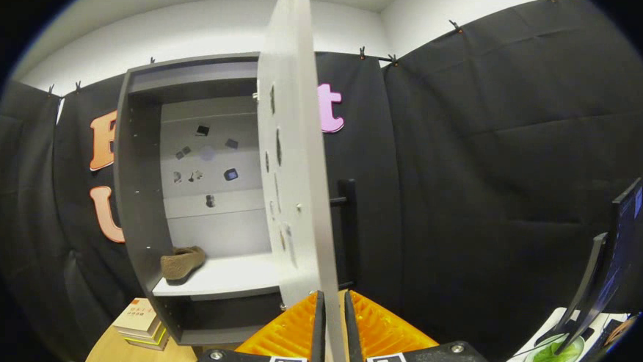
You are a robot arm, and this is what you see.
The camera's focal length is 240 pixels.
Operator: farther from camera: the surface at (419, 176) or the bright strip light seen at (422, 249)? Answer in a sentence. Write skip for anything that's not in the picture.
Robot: skip
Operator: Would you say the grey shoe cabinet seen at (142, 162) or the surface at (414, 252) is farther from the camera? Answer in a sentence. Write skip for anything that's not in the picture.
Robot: Out of the grey shoe cabinet seen at (142, 162) and the surface at (414, 252), the one further from the camera is the surface at (414, 252).
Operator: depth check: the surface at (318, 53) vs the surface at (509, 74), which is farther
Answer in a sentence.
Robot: As for the surface at (318, 53) and the surface at (509, 74), the farther away is the surface at (318, 53).
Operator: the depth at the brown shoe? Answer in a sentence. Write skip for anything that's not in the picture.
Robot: The z-distance from the camera to the brown shoe is 479 mm.
